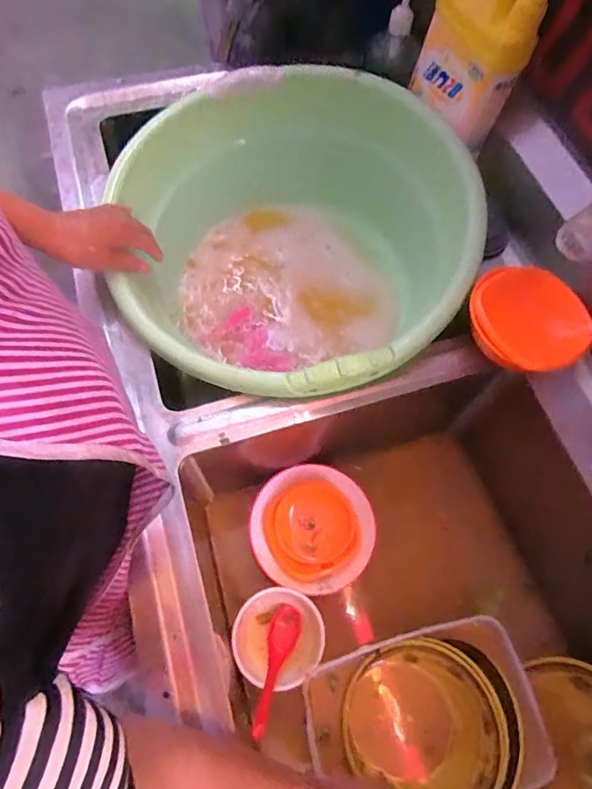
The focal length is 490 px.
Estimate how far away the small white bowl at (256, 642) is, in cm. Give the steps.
Opposite edges: (277, 587), (277, 692)
Real size ≈ 13.5 cm
Size in pixels = 692 - 587 = 105 px
Distance = focal length × real size / size in pixels = 490 × 13.5 / 105 = 63.0 cm
